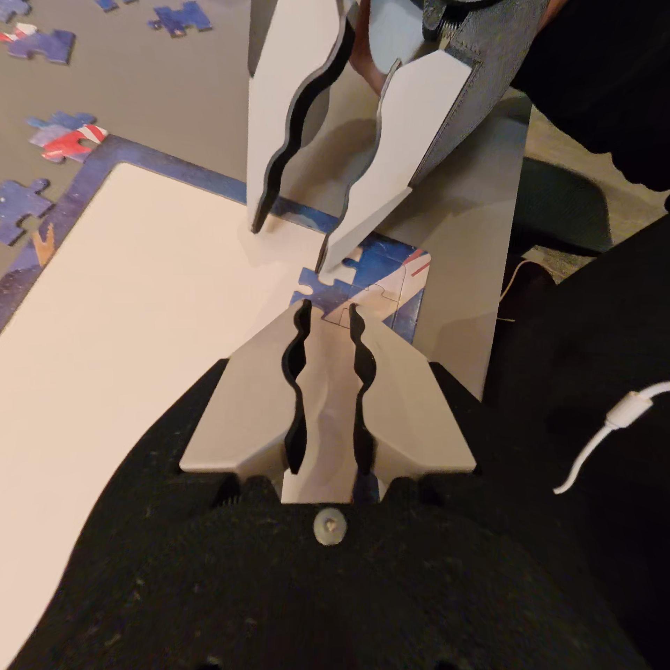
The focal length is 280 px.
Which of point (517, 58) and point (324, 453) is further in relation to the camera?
point (324, 453)

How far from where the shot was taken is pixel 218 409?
3.04 inches

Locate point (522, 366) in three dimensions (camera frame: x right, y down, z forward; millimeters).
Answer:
(113, 19, 169)

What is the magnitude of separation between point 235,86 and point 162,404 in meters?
0.22

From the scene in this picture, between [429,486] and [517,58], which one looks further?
[517,58]

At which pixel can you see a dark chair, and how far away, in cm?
(565, 203), 29.8 cm

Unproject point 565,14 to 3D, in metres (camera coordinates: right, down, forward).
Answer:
(0.127, -0.176, 0.154)

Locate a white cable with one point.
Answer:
[616, 420]

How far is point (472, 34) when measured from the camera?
94 millimetres

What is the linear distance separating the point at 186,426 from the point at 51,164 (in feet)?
0.65

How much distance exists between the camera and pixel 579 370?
0.15 m

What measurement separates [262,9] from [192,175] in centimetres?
9.6

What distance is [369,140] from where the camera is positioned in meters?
0.20

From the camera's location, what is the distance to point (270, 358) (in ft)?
0.32

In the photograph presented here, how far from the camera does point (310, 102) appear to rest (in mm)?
125

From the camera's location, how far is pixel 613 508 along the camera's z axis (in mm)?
126

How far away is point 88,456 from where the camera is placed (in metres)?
0.13

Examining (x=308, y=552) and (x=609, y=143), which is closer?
(x=308, y=552)

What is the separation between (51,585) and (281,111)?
21.9cm
